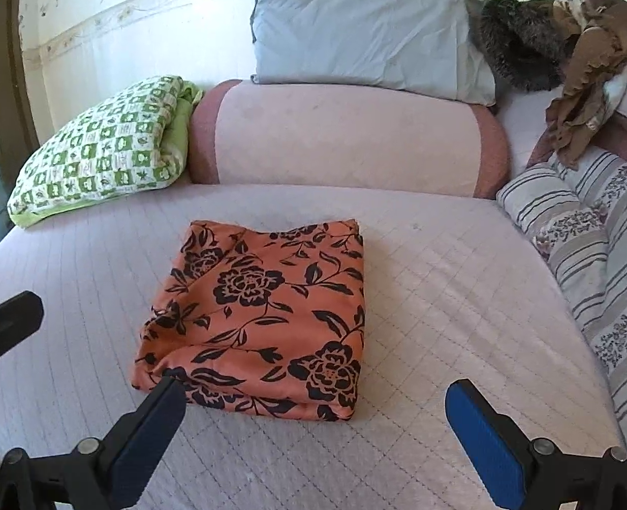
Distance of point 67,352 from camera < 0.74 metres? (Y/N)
Y.
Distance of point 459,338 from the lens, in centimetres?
39.5 centimetres.
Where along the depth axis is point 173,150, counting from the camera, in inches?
27.4 inches.
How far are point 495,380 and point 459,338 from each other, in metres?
0.081 metres.
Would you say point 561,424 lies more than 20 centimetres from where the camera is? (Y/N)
Y.
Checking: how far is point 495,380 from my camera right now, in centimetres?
34.3 centimetres.
